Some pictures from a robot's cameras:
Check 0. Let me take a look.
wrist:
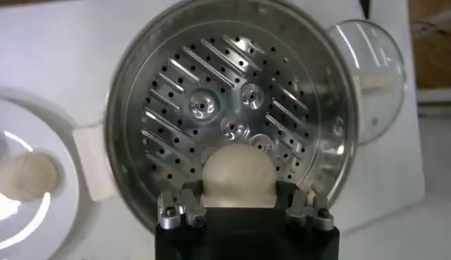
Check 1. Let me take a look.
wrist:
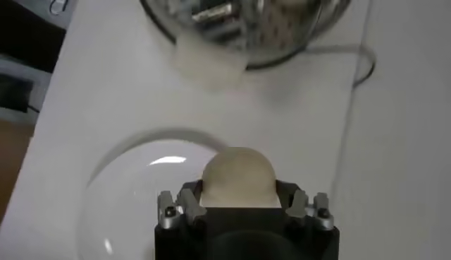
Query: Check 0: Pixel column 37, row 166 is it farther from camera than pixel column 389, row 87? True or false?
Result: false
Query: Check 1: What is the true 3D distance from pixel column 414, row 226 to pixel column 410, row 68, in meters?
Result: The distance separating pixel column 414, row 226 and pixel column 410, row 68 is roughly 0.394 m.
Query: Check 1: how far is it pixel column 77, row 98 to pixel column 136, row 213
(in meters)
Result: The real-world distance between pixel column 77, row 98 and pixel column 136, row 213 is approximately 0.237 m.
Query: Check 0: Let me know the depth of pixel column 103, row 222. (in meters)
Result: In camera coordinates, pixel column 103, row 222 has a depth of 0.431 m.
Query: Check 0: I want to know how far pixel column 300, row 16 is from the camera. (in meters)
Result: The estimated depth of pixel column 300, row 16 from the camera is 0.258 m.
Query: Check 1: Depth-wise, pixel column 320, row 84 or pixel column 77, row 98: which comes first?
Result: Between pixel column 320, row 84 and pixel column 77, row 98, the one that comes first in depth is pixel column 77, row 98.
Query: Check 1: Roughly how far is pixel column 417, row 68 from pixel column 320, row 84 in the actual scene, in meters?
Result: The distance of pixel column 417, row 68 from pixel column 320, row 84 is about 0.284 m.
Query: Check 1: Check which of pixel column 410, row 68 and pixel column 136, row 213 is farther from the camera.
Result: Between pixel column 410, row 68 and pixel column 136, row 213, the more distant from the lens is pixel column 410, row 68.
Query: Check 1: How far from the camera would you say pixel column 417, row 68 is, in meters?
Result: Relative to the camera, pixel column 417, row 68 sits at a depth of 0.584 m.
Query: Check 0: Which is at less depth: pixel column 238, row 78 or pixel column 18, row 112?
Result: Of pixel column 18, row 112 and pixel column 238, row 78, the one nearer the lens is pixel column 238, row 78.
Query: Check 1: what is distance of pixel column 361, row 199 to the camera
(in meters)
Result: As far as I can tell, pixel column 361, row 199 is 0.535 m from the camera.
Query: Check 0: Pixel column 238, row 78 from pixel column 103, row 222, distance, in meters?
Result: Measured point to point, pixel column 238, row 78 and pixel column 103, row 222 are 0.365 m apart.
